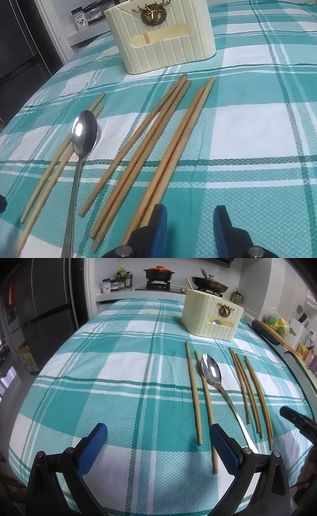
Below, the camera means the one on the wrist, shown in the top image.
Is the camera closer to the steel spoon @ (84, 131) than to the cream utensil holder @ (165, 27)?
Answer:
yes
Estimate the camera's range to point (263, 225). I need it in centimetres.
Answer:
approximately 11.7 centimetres
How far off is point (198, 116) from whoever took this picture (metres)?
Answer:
approximately 0.222 metres
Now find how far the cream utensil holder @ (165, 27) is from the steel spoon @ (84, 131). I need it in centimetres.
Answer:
approximately 19.2 centimetres
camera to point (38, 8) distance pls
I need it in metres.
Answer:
approximately 0.717 metres
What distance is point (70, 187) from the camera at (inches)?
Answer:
approximately 8.1 inches
